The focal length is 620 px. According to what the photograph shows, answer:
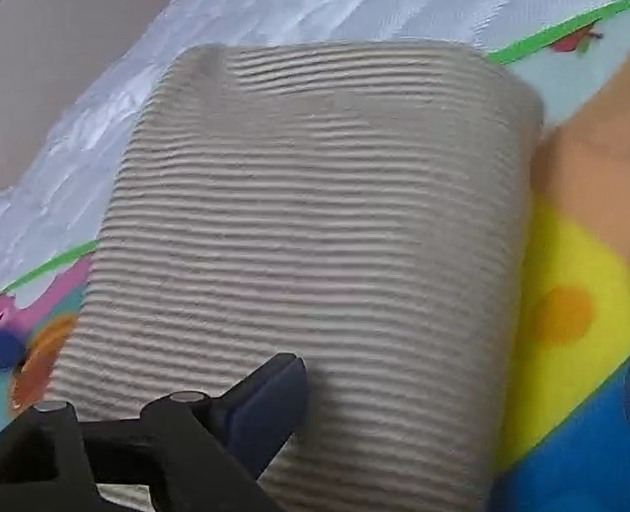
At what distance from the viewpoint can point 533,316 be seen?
19.6cm

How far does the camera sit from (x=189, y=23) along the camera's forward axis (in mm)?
661

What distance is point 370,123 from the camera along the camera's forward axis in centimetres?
18.7

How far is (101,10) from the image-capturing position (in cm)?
144.7

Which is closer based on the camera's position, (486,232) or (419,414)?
(419,414)

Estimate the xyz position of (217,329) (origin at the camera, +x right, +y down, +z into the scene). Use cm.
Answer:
(-2.6, 1.9, 16.1)

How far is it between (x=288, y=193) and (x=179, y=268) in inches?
1.46

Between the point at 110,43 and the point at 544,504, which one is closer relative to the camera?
the point at 544,504

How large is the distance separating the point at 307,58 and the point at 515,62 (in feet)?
0.402

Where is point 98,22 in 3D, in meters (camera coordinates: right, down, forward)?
(-0.578, -0.568, 1.453)

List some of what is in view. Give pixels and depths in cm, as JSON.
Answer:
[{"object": "folded beige ribbed garment", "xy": [321, 236], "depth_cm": 16.7}]

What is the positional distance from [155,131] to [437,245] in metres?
0.099

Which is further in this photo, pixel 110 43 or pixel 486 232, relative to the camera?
pixel 110 43

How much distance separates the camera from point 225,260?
0.170 m

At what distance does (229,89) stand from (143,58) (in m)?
0.536

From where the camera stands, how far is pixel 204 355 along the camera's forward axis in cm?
15.9

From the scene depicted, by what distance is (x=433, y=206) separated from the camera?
0.174 metres

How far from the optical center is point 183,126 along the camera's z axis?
196 millimetres
